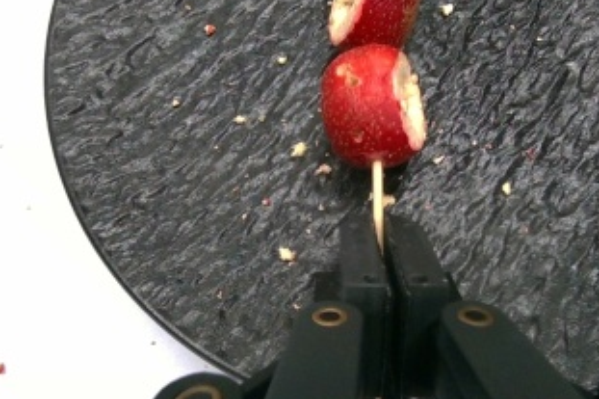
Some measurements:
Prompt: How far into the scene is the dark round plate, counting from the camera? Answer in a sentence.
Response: I'd estimate 5.1 inches.

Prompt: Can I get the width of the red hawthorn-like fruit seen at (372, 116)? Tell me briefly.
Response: Maybe 0.9 inches.

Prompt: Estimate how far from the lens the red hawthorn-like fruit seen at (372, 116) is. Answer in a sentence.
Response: It's about 3.5 inches away.

